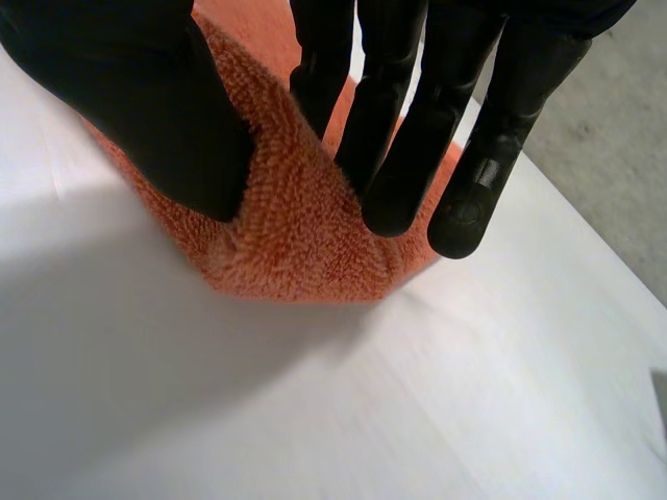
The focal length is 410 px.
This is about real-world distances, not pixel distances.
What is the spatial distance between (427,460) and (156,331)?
10.4cm

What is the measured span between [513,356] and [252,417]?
0.529 ft

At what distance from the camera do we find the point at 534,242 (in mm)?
359

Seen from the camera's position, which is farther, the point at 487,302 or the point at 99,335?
the point at 487,302

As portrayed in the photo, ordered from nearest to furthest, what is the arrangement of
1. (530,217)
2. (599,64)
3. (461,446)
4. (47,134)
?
(47,134), (461,446), (530,217), (599,64)

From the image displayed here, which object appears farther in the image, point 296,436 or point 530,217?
point 530,217

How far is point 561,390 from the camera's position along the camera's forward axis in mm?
232

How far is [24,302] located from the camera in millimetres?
101

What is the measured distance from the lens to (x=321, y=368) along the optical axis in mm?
143

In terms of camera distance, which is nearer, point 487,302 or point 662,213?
point 487,302

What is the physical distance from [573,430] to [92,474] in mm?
225

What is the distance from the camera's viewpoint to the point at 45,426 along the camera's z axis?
0.090 metres

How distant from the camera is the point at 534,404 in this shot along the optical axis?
0.207 meters

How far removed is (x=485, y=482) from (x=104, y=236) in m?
0.161

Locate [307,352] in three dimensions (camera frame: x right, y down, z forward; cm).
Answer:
(-0.8, 3.7, 14.3)

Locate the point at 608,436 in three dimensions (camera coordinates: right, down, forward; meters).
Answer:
(0.159, 0.109, 0.232)

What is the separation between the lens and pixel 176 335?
0.119 metres

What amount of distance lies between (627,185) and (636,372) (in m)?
0.332

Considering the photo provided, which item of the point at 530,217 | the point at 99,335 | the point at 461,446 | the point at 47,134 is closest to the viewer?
the point at 99,335

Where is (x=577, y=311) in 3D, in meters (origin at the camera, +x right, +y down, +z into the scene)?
(0.196, 0.052, 0.321)

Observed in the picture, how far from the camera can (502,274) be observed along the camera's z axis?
0.278 m

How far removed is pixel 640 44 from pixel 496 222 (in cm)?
38.2

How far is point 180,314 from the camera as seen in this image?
12.4 cm
